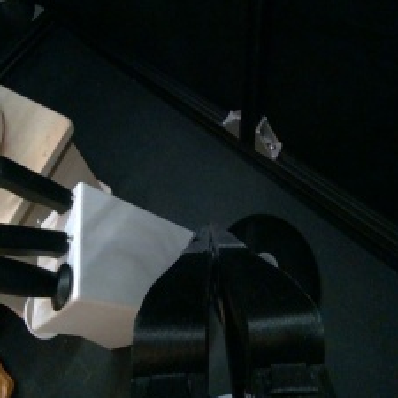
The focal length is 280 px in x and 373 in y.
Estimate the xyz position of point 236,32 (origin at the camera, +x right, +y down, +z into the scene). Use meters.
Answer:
(0.037, -0.123, 0.281)

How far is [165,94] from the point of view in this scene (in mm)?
405

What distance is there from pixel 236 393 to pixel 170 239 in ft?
0.56

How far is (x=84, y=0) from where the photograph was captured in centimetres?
44.4

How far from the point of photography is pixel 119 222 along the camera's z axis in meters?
0.22

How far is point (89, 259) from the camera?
0.19 m

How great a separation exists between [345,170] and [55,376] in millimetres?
344

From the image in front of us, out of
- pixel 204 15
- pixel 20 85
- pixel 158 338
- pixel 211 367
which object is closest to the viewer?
pixel 158 338

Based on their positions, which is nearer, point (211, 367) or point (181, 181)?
point (211, 367)

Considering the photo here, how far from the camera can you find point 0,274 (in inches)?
5.93

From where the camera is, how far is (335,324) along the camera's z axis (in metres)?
0.27

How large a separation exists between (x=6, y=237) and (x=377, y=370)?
12.12 inches

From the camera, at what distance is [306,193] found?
318mm

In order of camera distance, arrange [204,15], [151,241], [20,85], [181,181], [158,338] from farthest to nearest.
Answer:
[20,85]
[181,181]
[204,15]
[151,241]
[158,338]

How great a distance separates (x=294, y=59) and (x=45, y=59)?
0.44m

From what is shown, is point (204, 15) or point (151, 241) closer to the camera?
point (151, 241)

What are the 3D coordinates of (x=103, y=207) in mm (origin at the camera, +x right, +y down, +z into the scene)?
(-74, 5, 215)

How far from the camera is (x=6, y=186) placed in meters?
0.18

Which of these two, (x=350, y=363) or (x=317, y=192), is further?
(x=317, y=192)

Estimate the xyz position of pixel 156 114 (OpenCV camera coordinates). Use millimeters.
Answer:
(-62, -92, 407)

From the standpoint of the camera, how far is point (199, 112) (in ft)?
1.23

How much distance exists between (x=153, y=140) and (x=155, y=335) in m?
0.33

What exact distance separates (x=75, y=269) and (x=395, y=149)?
266mm
